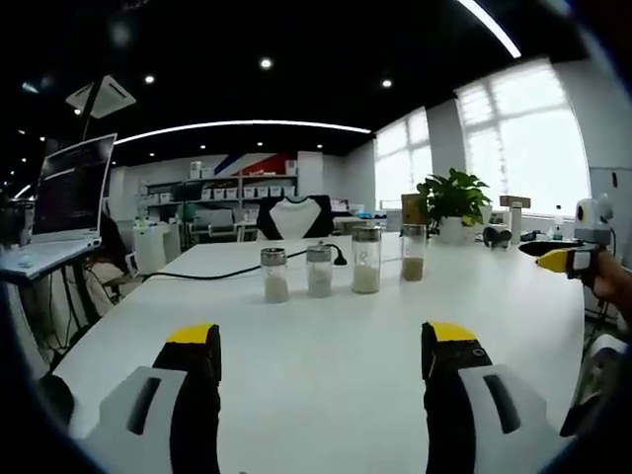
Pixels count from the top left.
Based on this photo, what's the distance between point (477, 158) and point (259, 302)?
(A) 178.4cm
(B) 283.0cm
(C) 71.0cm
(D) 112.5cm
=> (B) 283.0cm
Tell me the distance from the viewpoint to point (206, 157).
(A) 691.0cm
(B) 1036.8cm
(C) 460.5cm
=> (C) 460.5cm
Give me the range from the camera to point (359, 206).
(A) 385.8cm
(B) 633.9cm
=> (A) 385.8cm
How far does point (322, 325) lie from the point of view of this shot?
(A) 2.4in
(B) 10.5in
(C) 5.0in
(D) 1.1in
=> (B) 10.5in
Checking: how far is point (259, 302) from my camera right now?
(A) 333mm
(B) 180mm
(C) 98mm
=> (A) 333mm
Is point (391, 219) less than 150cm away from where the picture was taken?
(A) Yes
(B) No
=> (B) No
